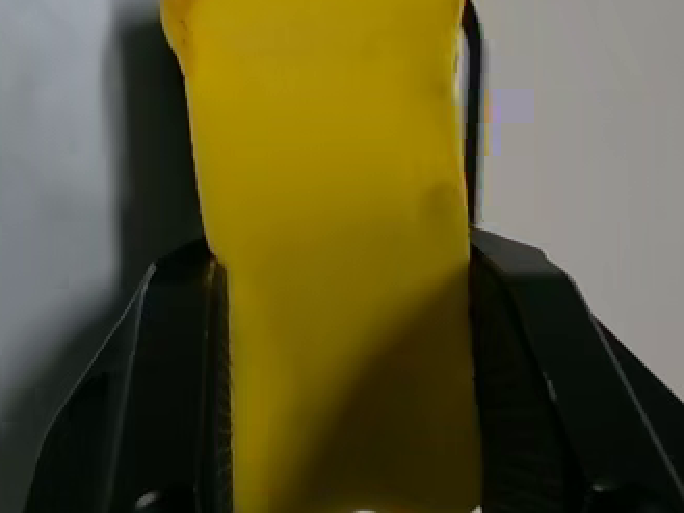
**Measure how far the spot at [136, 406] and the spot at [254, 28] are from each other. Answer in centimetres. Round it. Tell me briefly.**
The spot at [136, 406] and the spot at [254, 28] sit about 4 centimetres from each other.

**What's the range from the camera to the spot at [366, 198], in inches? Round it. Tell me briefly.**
In camera coordinates, the spot at [366, 198] has a depth of 4 inches.

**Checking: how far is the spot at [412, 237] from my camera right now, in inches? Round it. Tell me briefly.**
From the viewpoint of this photo, the spot at [412, 237] is 4 inches away.

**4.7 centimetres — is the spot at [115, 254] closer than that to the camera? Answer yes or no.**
no

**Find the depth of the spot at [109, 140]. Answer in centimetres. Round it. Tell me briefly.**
The spot at [109, 140] has a depth from the camera of 10 centimetres.

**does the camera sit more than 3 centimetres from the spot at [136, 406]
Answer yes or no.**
yes

